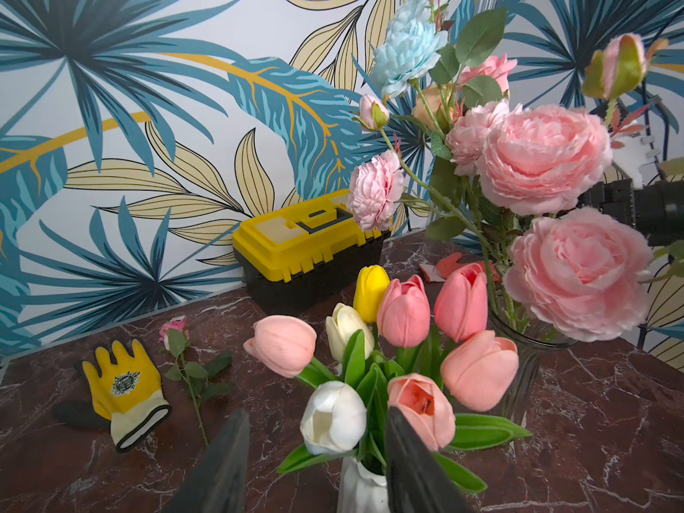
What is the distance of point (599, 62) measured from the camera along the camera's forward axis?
0.623 feet

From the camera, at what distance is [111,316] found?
58.7 centimetres

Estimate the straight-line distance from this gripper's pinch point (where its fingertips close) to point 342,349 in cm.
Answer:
11.7

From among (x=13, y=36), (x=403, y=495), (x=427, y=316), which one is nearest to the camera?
(x=403, y=495)

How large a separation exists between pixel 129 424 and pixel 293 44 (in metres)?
0.697

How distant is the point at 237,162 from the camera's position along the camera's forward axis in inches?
24.01

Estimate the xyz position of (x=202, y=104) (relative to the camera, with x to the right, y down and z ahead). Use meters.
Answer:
(-0.270, -0.273, 0.526)

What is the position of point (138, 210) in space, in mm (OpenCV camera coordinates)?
(-408, -85, 534)

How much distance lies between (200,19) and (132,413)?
0.618 metres

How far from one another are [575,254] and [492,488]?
372mm

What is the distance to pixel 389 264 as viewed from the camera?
2.744 feet

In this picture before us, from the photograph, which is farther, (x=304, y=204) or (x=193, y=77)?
(x=304, y=204)

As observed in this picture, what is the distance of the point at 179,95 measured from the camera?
0.498 metres

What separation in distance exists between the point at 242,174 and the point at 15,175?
1.226ft

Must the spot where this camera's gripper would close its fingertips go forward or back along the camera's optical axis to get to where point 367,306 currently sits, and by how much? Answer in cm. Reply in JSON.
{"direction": "forward", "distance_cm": 13.6}

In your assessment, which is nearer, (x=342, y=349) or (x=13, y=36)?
(x=342, y=349)

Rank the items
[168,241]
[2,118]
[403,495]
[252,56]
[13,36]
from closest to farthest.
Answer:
[403,495] < [13,36] < [2,118] < [252,56] < [168,241]

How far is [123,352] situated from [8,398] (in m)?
0.178

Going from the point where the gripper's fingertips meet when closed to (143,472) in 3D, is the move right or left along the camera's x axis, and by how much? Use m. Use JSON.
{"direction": "left", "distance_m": 0.267}

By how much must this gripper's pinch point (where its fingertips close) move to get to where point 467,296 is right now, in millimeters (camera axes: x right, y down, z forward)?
(86, -27, 92)

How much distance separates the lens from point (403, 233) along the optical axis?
1.020 m

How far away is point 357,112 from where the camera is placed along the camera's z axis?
2.445ft

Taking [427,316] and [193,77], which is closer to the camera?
[427,316]

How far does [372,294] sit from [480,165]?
12.3cm

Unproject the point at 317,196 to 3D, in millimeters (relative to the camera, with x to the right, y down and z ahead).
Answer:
(-70, -150, 770)

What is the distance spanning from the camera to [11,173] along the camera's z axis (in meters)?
0.407

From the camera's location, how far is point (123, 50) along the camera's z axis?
16.89 inches
